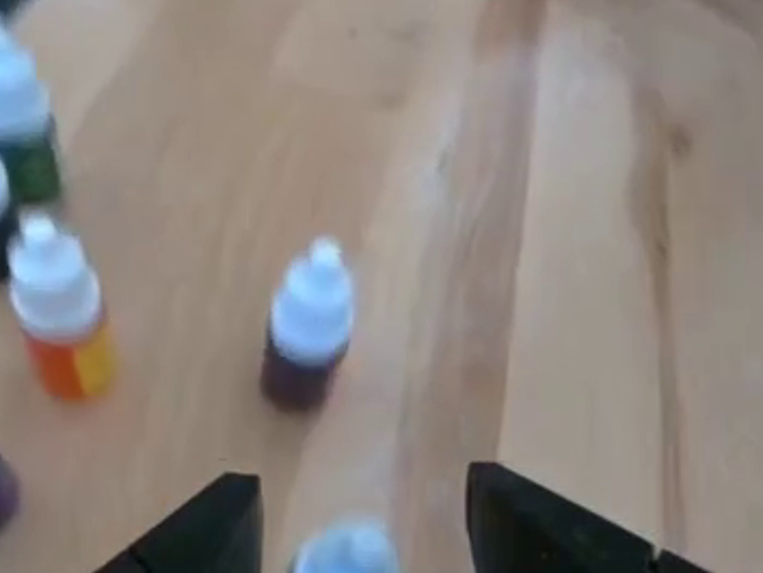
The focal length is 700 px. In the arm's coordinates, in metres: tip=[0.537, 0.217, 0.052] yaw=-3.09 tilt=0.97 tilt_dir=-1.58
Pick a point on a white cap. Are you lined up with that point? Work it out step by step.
White cap: pixel (312, 308)
Spot straight below the gripper: (358, 512)
Gap right in the image ≈ -0.008 m
Gap up in the image ≈ 0.044 m
Image right, in the arm's axes = (cos(yaw), sin(yaw)) = (cos(-3.09), sin(-3.09)) = (-0.999, -0.052)
Image up, in the arm's axes = (-sin(yaw), cos(yaw)) = (0.052, -0.999)
Move = gap right × image right + gap up × image up = -0.008 × (-0.999, -0.052) + 0.044 × (0.052, -0.999) = (0.010, -0.044) m
New position = tip + move = (0.537, 0.217) + (0.010, -0.044) = (0.547, 0.173) m
Distance to move = √(0.010² + (-0.044)²) = 0.045 m
Lined up (within 0.02 m)? 0.045 ≥ 0.02, so no
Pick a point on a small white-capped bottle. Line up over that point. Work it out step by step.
Small white-capped bottle: pixel (59, 299)
Spot straight below the gripper: (358, 512)
Gap right in the image ≈ -0.058 m
Gap up in the image ≈ 0.043 m
Image right, in the arm's axes = (cos(yaw), sin(yaw)) = (cos(-3.09), sin(-3.09)) = (-0.999, -0.052)
Image up, in the arm's axes = (-sin(yaw), cos(yaw)) = (0.052, -0.999)
Move = gap right × image right + gap up × image up = -0.058 × (-0.999, -0.052) + 0.043 × (0.052, -0.999) = (0.060, -0.040) m
New position = tip + move = (0.537, 0.217) + (0.060, -0.040) = (0.597, 0.177) m
Distance to move = √(0.060² + (-0.040)²) = 0.072 m
Lined up before the move (within 0.02 m)? 0.072 ≥ 0.02, so no
